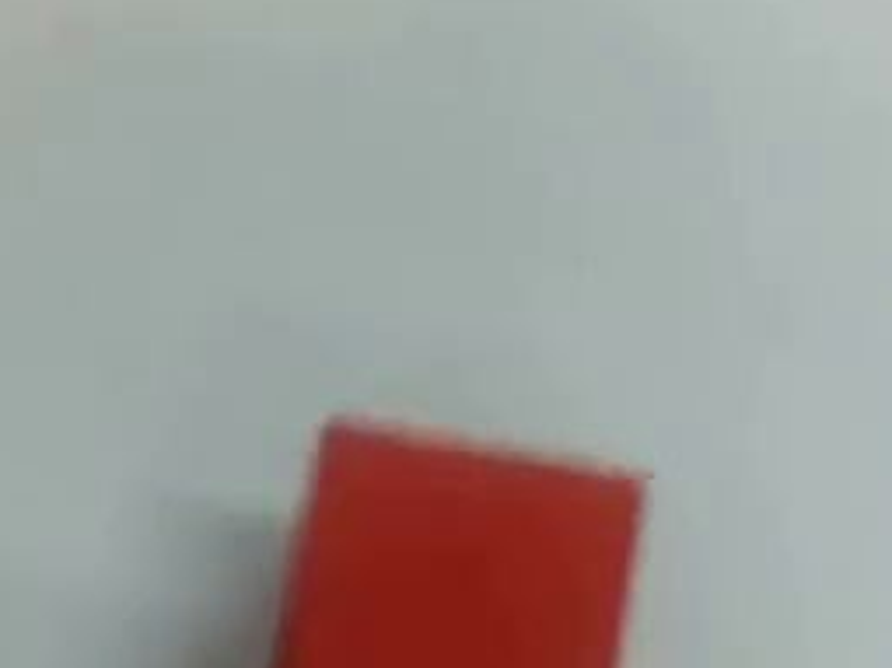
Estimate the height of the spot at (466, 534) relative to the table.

It's 5.0 cm up.

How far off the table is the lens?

It's 32.3 cm up.

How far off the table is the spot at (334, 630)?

Its height is 5.0 cm.

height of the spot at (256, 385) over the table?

It's 0.0 cm up.

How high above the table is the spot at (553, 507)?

It's 5.0 cm up.

